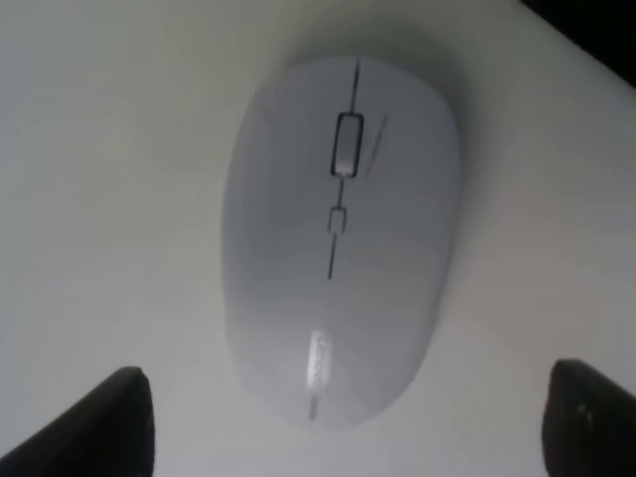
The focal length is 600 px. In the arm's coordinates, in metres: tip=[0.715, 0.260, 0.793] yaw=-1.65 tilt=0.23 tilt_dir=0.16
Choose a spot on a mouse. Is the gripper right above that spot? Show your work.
Mouse: at (338, 238)
Going straight down, the gripper lands at: (342, 337)
Error right in the picture ≈ -0.001 m
Error up in the picture ≈ 0.026 m
Picture right, in the arm's axes = (cos(yaw), sin(yaw)) = (cos(-1.65), sin(-1.65)) = (-0.079, -0.997)
Picture up, in the arm's axes = (-sin(yaw), cos(yaw)) = (0.997, -0.079)
Move = error right × picture right + error up × picture up = -0.001 × (-0.079, -0.997) + 0.026 × (0.997, -0.079) = (0.026, -0.001) m
New position = tip + move = (0.715, 0.260) + (0.026, -0.001) = (0.741, 0.259) m
Distance to move = √(0.026² + (-0.001)²) = 0.026 m
Lined up (within 0.02 m)? 0.026 ≥ 0.02, so no
